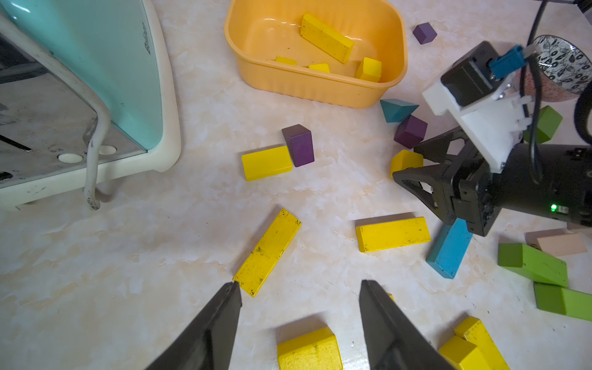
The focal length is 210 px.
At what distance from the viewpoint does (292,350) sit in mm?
196

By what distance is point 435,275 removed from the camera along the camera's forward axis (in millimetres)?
263

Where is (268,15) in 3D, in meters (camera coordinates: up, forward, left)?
(0.251, 0.342, 0.051)

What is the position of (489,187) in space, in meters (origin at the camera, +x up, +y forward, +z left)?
(-0.009, 0.186, -0.172)

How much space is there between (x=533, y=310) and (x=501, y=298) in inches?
1.74

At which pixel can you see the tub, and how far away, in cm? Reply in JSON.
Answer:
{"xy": [304, 84], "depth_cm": 28.0}

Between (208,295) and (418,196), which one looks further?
(418,196)

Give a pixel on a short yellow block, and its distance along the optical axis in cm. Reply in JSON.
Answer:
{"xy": [309, 349], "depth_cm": 19.7}

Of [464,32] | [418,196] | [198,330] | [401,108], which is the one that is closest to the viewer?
[198,330]

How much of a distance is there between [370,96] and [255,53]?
0.616 ft

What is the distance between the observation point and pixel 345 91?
28.1 cm

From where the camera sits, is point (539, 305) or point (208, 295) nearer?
point (208, 295)

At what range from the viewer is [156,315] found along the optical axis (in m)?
0.211

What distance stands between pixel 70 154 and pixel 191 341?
221 mm

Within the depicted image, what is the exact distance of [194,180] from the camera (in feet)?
0.845

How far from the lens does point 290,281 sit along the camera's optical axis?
238mm

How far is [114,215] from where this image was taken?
0.766 ft

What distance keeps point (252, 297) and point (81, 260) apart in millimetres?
184

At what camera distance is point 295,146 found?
10.57 inches
